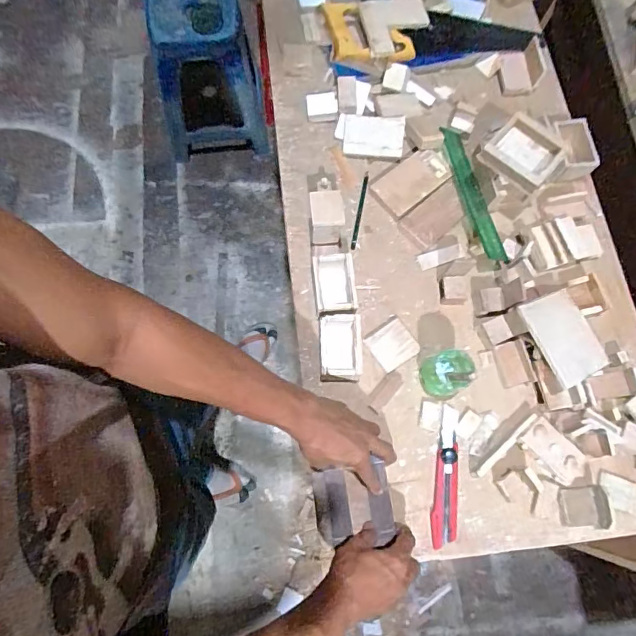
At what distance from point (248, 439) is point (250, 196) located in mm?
880

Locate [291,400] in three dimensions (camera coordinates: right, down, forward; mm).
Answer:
(-29, 89, 466)

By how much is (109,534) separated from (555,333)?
586mm

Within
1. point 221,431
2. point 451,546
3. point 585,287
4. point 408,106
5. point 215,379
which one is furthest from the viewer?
point 221,431

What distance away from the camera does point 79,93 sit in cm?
171.9

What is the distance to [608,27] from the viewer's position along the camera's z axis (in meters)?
0.830

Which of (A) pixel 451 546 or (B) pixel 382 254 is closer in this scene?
(A) pixel 451 546

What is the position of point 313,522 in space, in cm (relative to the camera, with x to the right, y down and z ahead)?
(-1.4, 63.3, 133.7)

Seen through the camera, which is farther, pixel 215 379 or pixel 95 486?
pixel 215 379

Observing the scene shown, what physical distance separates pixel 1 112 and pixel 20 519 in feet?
6.426

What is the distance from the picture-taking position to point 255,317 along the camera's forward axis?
4.923 feet

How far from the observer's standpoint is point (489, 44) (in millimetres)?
775

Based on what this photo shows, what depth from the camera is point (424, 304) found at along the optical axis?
2.223 ft

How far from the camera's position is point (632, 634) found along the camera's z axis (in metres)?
1.323

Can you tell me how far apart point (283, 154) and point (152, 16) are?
92.3cm

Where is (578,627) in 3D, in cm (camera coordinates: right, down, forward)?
(80.4, 95.7, 133.2)

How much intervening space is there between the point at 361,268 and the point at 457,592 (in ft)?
3.828

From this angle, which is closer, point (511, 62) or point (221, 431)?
point (511, 62)

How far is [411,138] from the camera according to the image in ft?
2.385

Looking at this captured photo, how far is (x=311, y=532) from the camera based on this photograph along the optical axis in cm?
134.3

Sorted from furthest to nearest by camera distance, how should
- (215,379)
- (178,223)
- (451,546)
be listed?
(178,223)
(451,546)
(215,379)

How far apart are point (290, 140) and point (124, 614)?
689 millimetres

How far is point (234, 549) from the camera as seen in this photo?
1.331 metres
